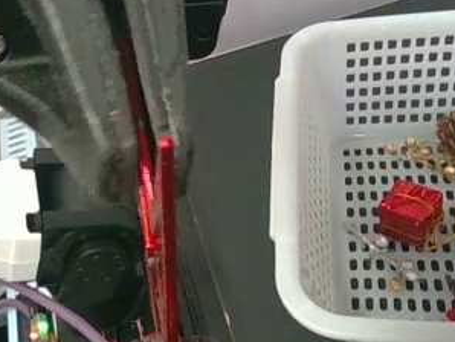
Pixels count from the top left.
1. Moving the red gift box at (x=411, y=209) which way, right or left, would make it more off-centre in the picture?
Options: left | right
right
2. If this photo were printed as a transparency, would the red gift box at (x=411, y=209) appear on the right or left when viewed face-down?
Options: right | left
left
